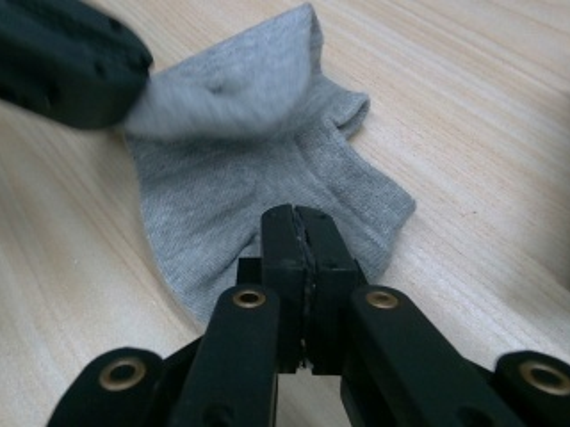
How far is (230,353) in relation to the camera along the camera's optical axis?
5.5 centimetres

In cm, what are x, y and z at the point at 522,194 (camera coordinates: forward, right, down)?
(12.5, 7.4, -0.6)

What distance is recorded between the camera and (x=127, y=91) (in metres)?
0.090

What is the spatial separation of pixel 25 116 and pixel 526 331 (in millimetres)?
182

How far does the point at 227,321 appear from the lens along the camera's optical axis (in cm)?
6.2

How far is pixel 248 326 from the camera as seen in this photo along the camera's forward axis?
0.061 meters

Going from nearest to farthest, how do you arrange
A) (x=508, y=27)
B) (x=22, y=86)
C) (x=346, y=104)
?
(x=22, y=86) → (x=346, y=104) → (x=508, y=27)

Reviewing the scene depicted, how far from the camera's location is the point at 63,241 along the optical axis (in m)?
0.120

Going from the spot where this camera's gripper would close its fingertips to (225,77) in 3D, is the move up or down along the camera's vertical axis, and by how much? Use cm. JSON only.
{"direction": "up", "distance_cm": 4.3}

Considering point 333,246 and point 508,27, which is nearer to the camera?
point 333,246

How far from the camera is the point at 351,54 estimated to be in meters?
0.152

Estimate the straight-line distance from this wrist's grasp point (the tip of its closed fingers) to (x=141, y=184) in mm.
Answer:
49

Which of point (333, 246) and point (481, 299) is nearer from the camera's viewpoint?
point (333, 246)

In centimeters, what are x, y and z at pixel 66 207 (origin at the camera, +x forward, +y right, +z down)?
(12.6, -7.4, -0.2)

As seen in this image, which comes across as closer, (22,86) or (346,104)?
(22,86)

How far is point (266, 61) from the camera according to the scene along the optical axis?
0.327ft

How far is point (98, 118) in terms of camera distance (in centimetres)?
9.0

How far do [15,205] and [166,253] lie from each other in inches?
2.72

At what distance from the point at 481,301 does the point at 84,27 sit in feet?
0.410

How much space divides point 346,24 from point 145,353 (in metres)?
0.149

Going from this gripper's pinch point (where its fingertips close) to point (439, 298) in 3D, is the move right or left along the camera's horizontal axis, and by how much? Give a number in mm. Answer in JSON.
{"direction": "right", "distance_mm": 42}

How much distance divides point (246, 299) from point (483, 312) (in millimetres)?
74

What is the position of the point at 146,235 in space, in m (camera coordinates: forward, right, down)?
(0.118, -0.043, 0.007)

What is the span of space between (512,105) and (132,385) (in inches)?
5.76

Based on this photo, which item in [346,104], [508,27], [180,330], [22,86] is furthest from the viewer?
[508,27]

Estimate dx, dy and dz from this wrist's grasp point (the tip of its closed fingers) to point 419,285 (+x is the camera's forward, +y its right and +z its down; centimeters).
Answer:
(0.1, 3.7, 1.2)

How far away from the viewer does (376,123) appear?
0.138 m
